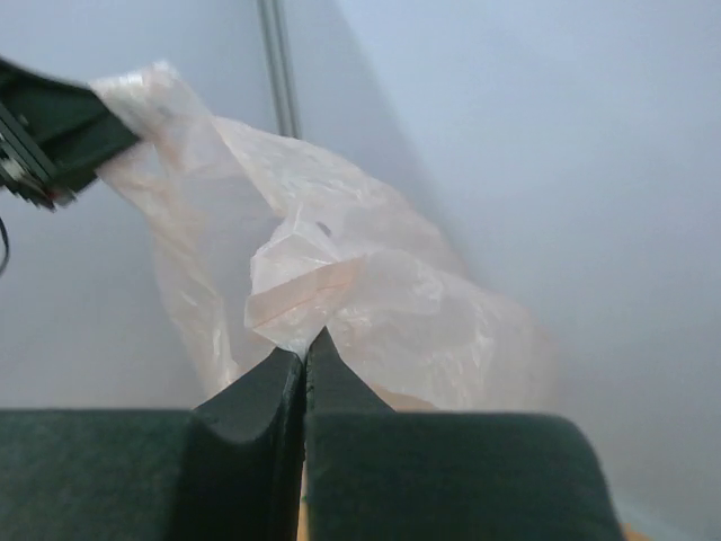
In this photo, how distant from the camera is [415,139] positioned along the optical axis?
0.692 m

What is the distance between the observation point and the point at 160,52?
2.258 ft

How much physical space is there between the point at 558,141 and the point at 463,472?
0.593 meters

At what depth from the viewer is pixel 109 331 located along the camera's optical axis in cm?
72.7

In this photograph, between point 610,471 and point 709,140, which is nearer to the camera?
point 709,140

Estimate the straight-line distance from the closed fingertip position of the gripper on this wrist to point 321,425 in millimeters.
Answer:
114

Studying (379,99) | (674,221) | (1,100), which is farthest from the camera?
(379,99)

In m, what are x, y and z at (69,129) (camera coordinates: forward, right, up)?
(0.257, -0.162, 0.079)

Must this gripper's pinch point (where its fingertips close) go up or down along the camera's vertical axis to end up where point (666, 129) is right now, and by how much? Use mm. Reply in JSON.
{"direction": "up", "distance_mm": 156}

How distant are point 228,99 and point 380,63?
27.3 cm

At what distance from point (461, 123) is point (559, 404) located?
43.1 cm

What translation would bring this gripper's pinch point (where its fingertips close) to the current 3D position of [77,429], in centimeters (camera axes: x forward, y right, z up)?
(-11.7, -0.4, 0.8)

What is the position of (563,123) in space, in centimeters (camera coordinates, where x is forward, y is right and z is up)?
(54.6, 22.3, 16.2)

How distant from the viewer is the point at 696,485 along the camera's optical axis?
2.105 ft

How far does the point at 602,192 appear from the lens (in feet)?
1.821

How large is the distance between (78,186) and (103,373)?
0.565 metres

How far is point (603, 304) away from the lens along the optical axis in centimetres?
61.7

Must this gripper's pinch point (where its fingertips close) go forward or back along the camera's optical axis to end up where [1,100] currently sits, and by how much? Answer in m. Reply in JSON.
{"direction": "forward", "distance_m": 0.096}

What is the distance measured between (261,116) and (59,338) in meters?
0.488

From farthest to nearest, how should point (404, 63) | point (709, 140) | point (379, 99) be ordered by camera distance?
point (379, 99)
point (404, 63)
point (709, 140)

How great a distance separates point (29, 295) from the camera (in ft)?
2.059

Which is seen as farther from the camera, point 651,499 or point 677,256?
point 651,499

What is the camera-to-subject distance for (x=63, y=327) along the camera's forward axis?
67.1 cm

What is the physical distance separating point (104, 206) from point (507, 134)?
1.818 ft

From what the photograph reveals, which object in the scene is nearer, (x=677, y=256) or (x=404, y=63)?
(x=677, y=256)

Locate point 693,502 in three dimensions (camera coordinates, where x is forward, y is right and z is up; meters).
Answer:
(0.655, 0.432, -0.301)

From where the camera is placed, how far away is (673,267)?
54.3cm
